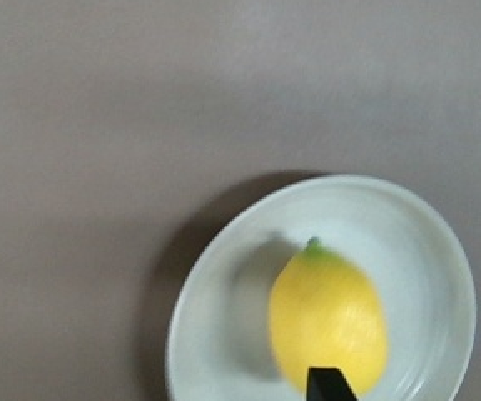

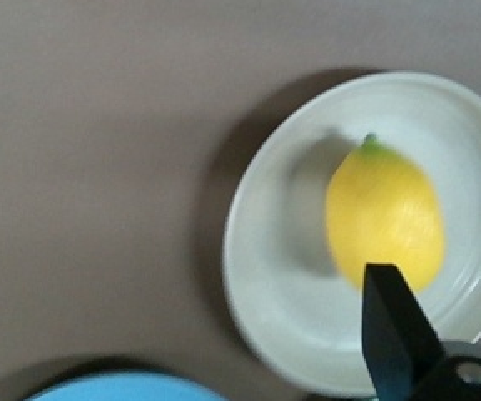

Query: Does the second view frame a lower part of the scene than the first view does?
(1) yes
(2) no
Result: (1)
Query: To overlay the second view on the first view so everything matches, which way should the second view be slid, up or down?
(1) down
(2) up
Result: (1)
